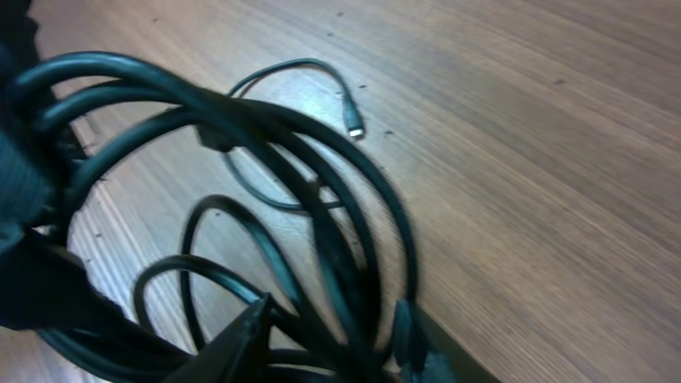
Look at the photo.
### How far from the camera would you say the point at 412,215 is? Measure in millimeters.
It's 279 mm away.

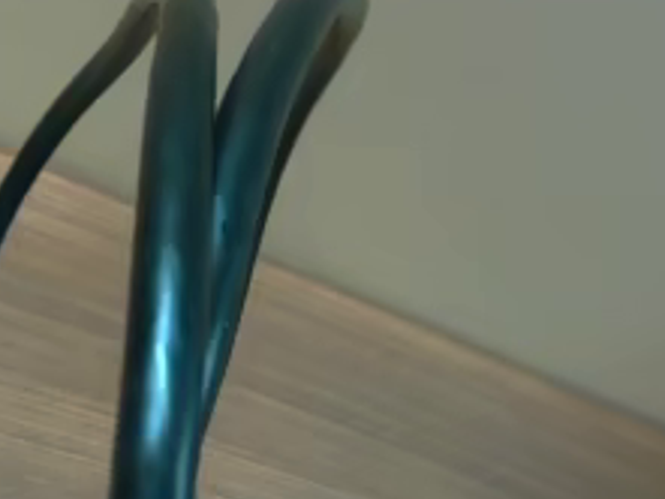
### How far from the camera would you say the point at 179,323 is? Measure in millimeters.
It's 69 mm away.

